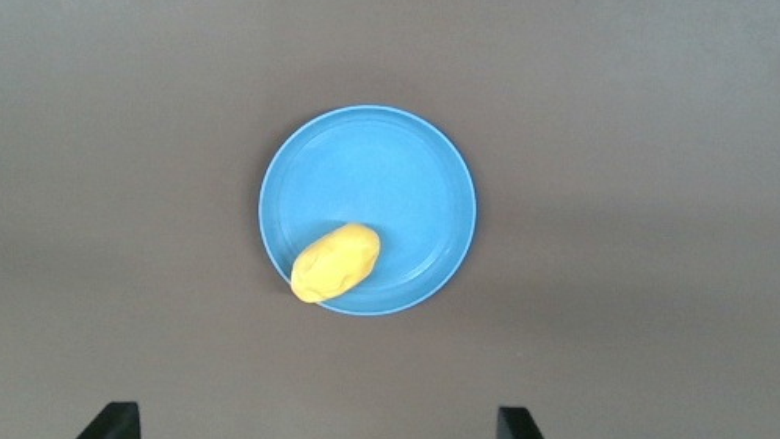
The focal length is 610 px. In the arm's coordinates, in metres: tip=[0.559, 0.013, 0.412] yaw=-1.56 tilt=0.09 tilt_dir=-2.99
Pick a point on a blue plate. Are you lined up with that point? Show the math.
Blue plate: at (376, 166)
Where the gripper would land: (342, 172)
Error right in the image ≈ 0.032 m
Error up in the image ≈ 0.006 m
Image right, in the arm's axes = (cos(yaw), sin(yaw)) = (cos(-1.56), sin(-1.56)) = (0.011, -1.000)
Image up, in the arm's axes = (-sin(yaw), cos(yaw)) = (1.000, 0.011)
Move = error right × image right + error up × image up = 0.032 × (0.011, -1.000) + 0.006 × (1.000, 0.011) = (0.006, -0.032) m
New position = tip + move = (0.559, 0.013) + (0.006, -0.032) = (0.565, -0.019) m
Distance to move = √(0.006² + (-0.032)²) = 0.033 m
Lined up (within 0.02 m)? 0.033 ≥ 0.02, so no
